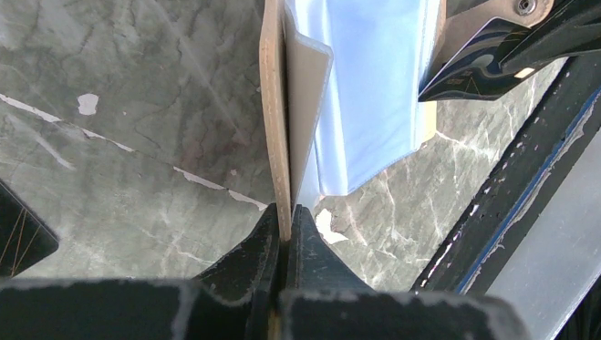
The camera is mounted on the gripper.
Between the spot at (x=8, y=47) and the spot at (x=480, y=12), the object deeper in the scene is the spot at (x=480, y=12).
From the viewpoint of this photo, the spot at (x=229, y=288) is three inches away.
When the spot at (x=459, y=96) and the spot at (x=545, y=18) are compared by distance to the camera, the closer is the spot at (x=545, y=18).
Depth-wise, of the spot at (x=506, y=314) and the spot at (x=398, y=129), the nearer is the spot at (x=506, y=314).
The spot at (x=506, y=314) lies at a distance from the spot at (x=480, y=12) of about seven inches.
